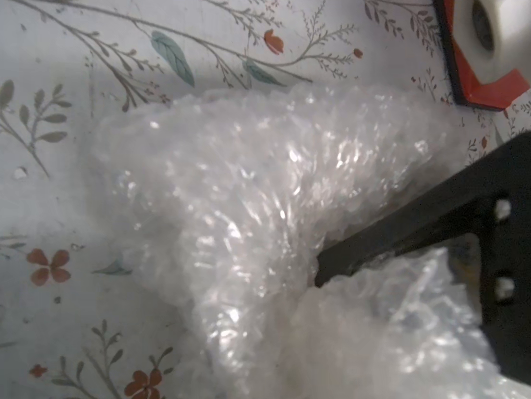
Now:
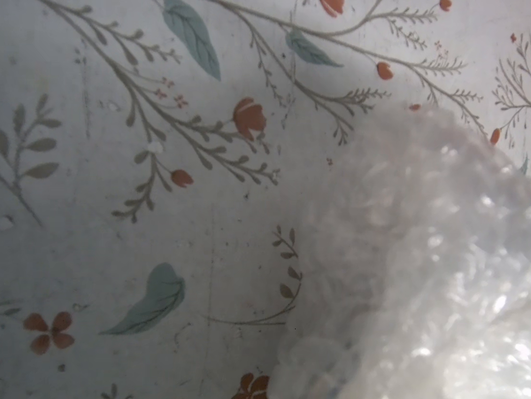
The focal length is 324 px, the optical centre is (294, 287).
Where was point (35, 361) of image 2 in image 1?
[33, 292]
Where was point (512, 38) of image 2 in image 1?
[412, 79]
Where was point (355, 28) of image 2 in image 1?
[293, 63]
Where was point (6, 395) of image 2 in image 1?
[4, 321]
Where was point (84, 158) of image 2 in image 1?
[87, 131]
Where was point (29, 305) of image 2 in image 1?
[33, 242]
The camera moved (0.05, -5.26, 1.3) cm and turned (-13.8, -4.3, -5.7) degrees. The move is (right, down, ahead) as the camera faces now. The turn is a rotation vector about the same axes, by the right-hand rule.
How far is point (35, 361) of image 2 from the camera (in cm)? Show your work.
Match in image 1: (33, 292)
Lens distortion: small
Corrected for the turn = (33, 292) rotated by (13.8, 4.3, 5.7) degrees = (67, 190)
Shift in y = 190 - 361 = -171 px
Pixels from centre = 190 - 287 = -97 px
Depth = (focal length * move down - pixels from centre * move ahead) / shift = (324 * (-5.26) - (-97) * 1.3) / (-171) = (-1704.24 - (-126.1)) / (-171) = -1578.14 / (-171) = 9.2 cm
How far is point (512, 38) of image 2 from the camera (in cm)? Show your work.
Match in image 1: (412, 79)
Lens distortion: small, but non-square pixels can throw off triangulation
Estimated depth: about 15.9 cm
